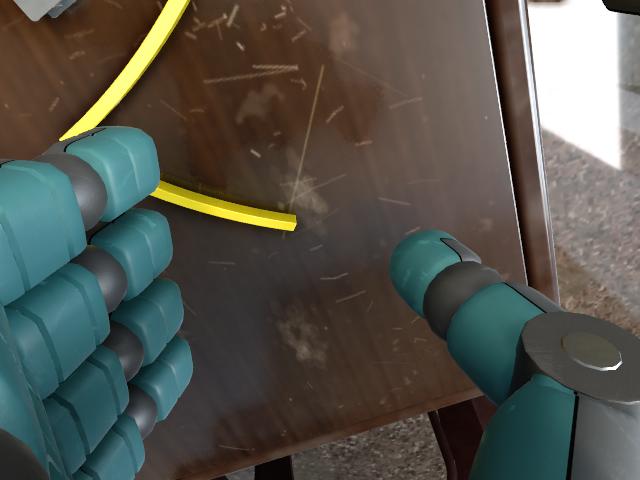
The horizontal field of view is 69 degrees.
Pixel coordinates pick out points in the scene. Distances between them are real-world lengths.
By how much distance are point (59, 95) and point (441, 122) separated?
19.1 centimetres

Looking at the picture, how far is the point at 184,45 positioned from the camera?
8.50 inches

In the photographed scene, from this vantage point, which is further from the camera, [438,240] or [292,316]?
[292,316]

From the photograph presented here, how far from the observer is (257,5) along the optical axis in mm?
210

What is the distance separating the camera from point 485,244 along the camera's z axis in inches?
11.24

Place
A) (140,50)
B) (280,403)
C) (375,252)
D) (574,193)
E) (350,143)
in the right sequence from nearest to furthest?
(140,50)
(350,143)
(375,252)
(280,403)
(574,193)

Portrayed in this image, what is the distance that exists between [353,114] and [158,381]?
0.156m

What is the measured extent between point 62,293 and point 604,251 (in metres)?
0.907

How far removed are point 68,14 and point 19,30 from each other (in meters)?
0.024

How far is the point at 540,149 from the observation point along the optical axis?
10.21 inches

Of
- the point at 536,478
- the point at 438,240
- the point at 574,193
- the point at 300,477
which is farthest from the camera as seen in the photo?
the point at 300,477

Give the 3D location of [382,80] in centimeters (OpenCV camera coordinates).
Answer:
(3.1, -8.0, 23.1)

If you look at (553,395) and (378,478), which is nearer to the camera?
(553,395)

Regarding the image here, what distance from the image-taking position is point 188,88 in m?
0.225

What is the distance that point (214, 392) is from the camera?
0.328 meters

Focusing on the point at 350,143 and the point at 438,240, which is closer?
the point at 438,240

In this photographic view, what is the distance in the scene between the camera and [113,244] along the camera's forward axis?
0.138 metres

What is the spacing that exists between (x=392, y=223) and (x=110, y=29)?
0.174 meters

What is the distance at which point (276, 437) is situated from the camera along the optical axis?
35.7 cm

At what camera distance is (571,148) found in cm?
71.6

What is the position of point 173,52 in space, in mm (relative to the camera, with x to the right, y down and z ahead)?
(-69, -88, 217)

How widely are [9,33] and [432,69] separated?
19.7cm

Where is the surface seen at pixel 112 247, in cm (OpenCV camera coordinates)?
(-6.2, 0.2, 13.8)
